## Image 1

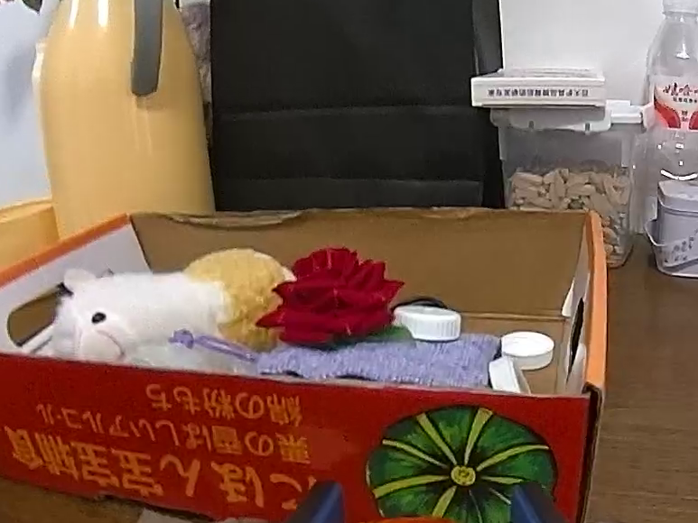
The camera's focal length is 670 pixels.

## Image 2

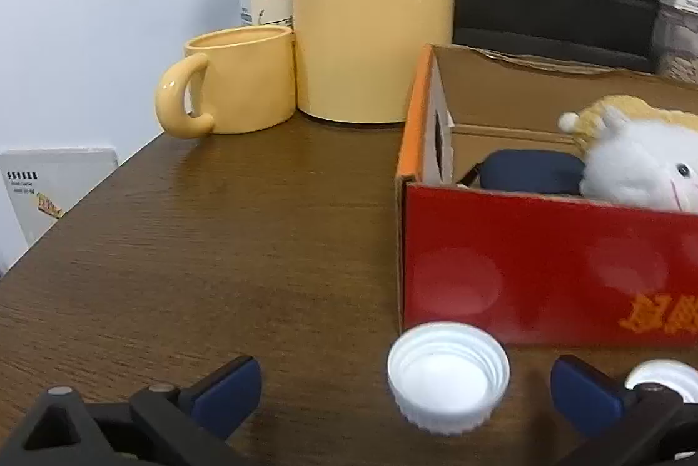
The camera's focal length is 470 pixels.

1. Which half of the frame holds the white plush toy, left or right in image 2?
right
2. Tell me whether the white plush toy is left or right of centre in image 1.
left
